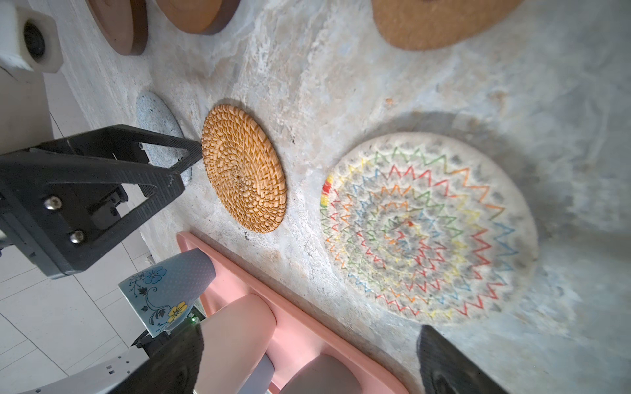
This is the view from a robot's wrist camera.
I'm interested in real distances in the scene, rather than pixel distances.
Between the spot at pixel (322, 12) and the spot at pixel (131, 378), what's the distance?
0.151 metres
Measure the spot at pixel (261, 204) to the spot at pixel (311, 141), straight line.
0.077 metres
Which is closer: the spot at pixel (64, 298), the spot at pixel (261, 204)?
The spot at pixel (261, 204)
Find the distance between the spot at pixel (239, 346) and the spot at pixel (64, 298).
0.685 metres
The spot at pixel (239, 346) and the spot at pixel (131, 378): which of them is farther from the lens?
The spot at pixel (239, 346)
